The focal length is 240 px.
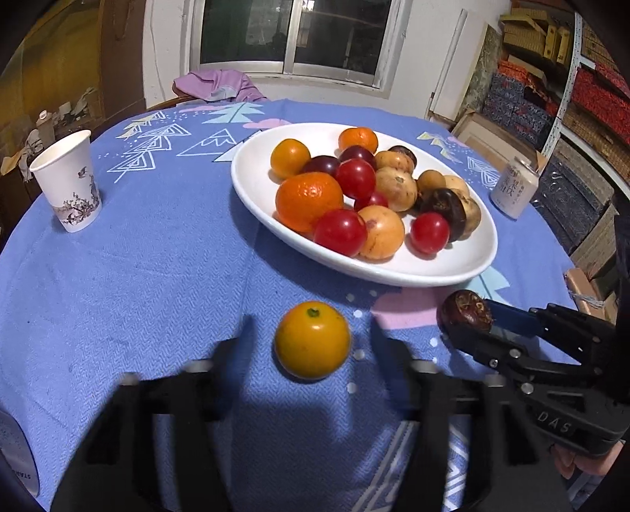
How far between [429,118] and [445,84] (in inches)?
10.69

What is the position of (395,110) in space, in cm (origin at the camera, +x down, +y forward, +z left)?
(-87.7, 122.0, -48.8)

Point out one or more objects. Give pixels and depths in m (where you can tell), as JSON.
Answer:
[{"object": "small orange fruit", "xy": [312, 340], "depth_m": 0.096}, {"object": "dark brown water chestnut", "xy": [464, 315]}, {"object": "white plate", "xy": [433, 272]}, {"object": "purple cloth", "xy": [216, 84], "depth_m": 0.761}, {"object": "paper cup", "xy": [68, 185]}, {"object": "drink can", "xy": [514, 189], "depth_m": 0.265}]

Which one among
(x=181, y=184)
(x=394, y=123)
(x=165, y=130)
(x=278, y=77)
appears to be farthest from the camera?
(x=278, y=77)

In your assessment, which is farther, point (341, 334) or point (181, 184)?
point (181, 184)

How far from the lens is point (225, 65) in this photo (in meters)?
0.979

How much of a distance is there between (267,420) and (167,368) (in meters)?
0.060

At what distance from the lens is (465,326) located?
0.125m

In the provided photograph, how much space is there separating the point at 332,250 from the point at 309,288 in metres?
0.033

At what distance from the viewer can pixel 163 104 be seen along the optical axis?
2.390 ft

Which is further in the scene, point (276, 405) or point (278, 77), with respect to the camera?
point (278, 77)

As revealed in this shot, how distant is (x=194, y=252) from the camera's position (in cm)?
15.8

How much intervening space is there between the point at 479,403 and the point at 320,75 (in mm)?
1508

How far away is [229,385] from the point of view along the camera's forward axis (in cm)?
7.1

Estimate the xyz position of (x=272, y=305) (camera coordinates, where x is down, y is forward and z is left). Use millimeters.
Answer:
(30, 141, 25)

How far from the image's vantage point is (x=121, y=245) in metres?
0.150

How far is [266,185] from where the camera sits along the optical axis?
20.7 centimetres

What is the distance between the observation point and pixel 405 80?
1.071 m
